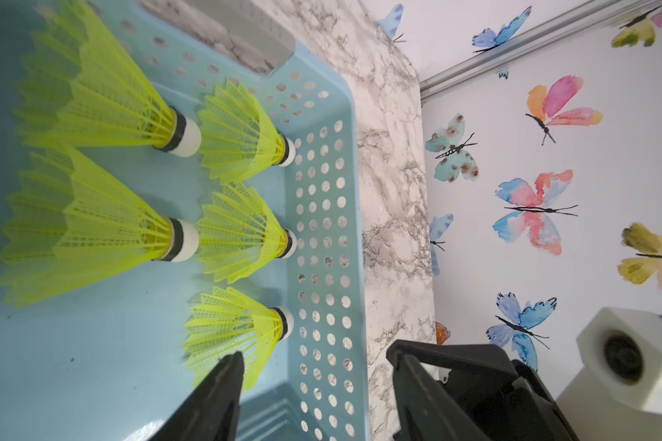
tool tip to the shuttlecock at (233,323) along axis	7.5 cm.
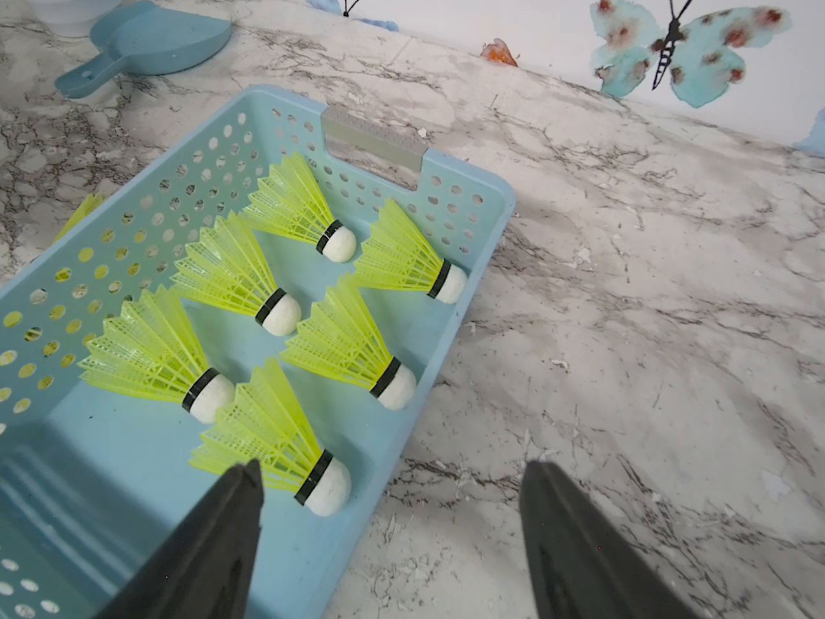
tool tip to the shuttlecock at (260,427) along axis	10.4 cm.
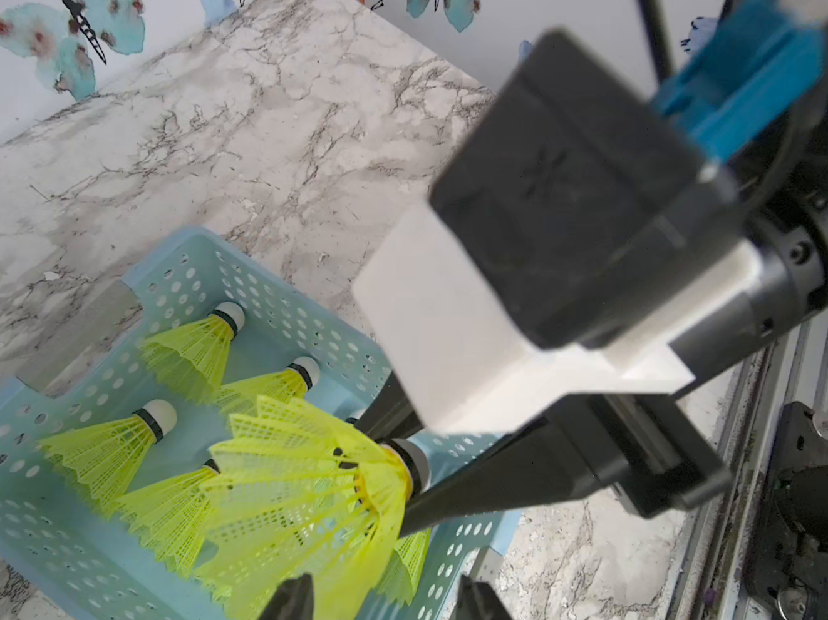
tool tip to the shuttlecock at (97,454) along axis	16.0 cm.
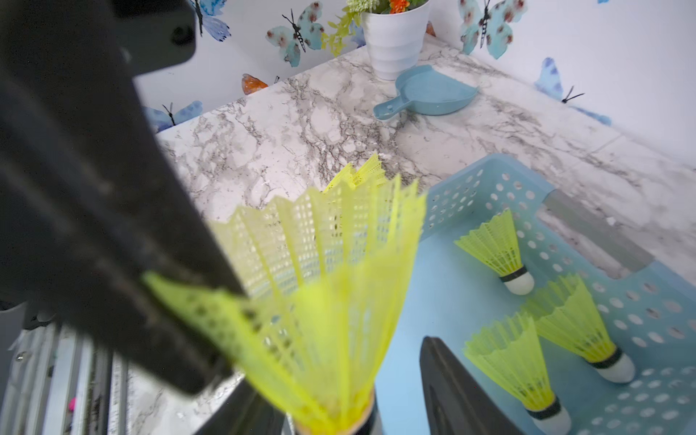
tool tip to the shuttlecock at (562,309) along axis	8.6 cm.
